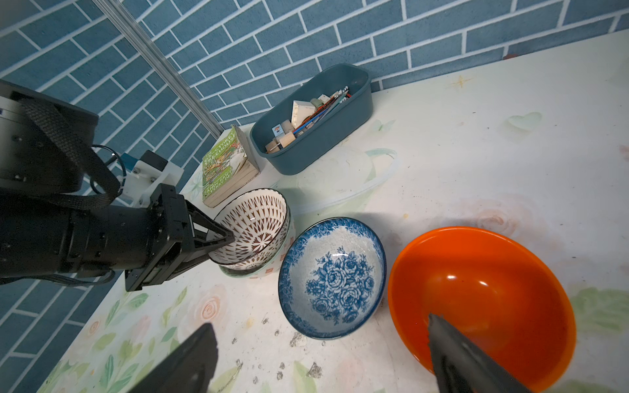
State the lateral offset of the blue flowered bowl seen at (x=333, y=272) with respect to the gripper tips. I need it in cm. Just the number. Positive means right. Answer: 1.8
Does the plain orange bowl seen at (x=464, y=274) lie on the left-hand or right-hand side of the gripper? Answer: right
How far should I advance the hand so its fingertips are level with the blue flowered bowl seen at (x=333, y=272), in cm? Just the number. Answer: 14.5
